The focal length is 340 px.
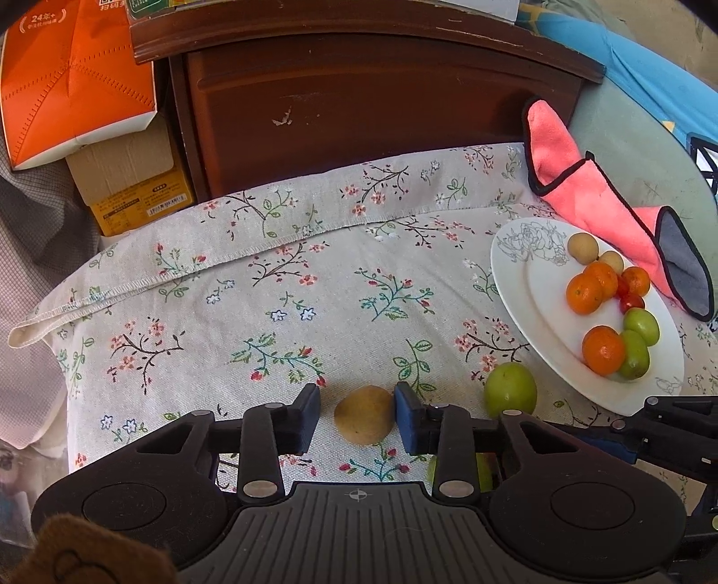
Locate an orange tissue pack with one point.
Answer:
(76, 77)

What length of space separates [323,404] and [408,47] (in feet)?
0.837

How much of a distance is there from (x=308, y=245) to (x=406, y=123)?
0.138 meters

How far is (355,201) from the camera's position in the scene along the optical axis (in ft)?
0.808

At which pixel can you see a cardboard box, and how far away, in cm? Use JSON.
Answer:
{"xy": [130, 180], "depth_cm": 28.1}

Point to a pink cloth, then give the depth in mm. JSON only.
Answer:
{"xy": [584, 189], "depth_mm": 299}

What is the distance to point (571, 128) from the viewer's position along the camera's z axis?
0.346m

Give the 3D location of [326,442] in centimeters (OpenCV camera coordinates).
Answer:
(-1.7, 6.4, 15.5)

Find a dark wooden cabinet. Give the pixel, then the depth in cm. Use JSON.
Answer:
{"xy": [382, 103], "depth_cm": 23.1}

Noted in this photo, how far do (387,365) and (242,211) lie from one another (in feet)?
0.474

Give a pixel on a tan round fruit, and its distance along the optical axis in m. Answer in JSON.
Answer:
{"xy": [365, 416], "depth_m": 0.146}

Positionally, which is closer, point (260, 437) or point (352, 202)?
point (260, 437)

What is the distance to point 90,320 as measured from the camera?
7.18 inches

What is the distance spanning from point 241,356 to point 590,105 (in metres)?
0.492

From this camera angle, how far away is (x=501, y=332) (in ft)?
0.661

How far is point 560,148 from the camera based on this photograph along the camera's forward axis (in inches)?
11.45

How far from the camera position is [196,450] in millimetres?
73

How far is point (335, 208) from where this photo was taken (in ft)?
0.796

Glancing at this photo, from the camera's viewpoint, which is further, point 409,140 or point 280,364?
point 409,140

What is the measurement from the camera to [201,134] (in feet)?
0.648

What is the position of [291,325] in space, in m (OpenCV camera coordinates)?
(-0.041, 0.009, 0.195)

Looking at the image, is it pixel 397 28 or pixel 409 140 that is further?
pixel 409 140
